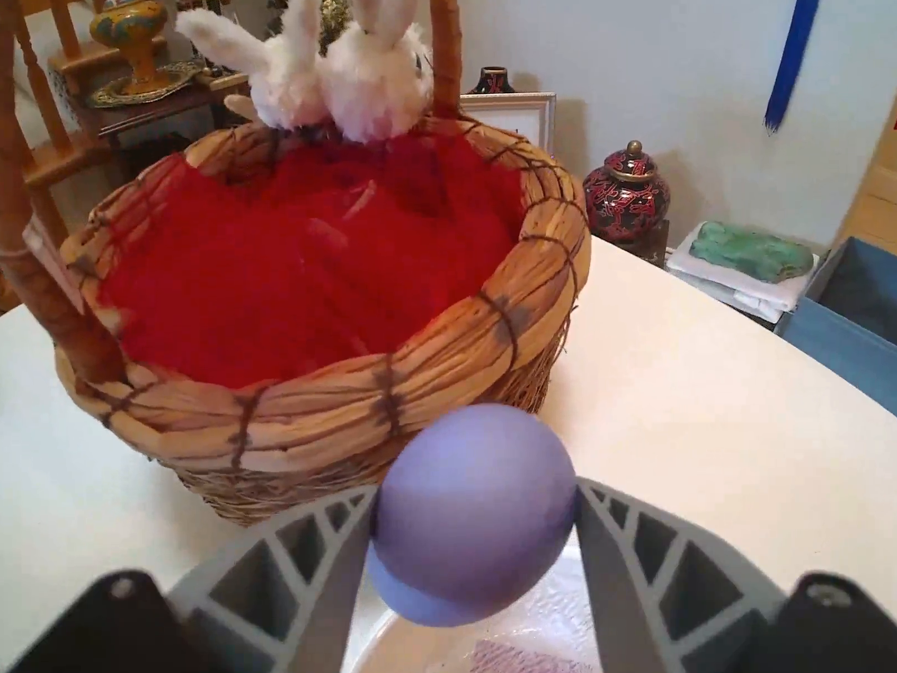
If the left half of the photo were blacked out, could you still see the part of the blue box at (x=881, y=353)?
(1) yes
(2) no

1

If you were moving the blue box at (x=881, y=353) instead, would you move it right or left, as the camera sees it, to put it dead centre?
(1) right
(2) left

2

